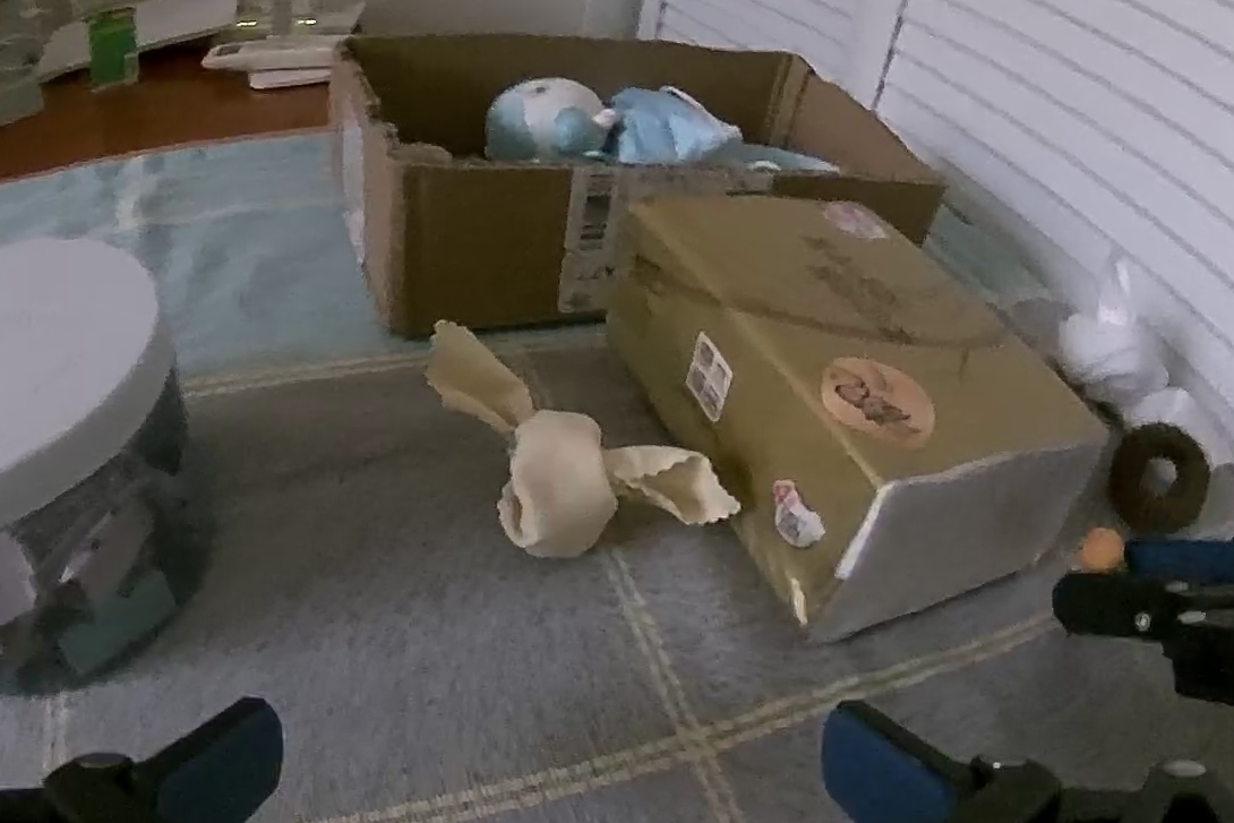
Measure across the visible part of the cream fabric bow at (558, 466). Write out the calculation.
Physical span: about 3.8 cm
Edges: (515, 546), (586, 415)
Span in the image = sqrt((586 - 515)^2 + (546 - 415)^2) = 149 px
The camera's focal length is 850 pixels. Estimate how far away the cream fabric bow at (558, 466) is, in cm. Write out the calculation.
Depth = focal length * physical span / span in the image = 850 * 3.8 / 149 = 21.7 cm
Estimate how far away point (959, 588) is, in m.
0.222
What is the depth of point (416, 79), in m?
0.332
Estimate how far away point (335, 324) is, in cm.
28.7
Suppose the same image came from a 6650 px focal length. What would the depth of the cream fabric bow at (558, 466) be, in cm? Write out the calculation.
Depth = focal length * physical span / span in the image = 6650 * 3.8 / 149 = 169.6 cm
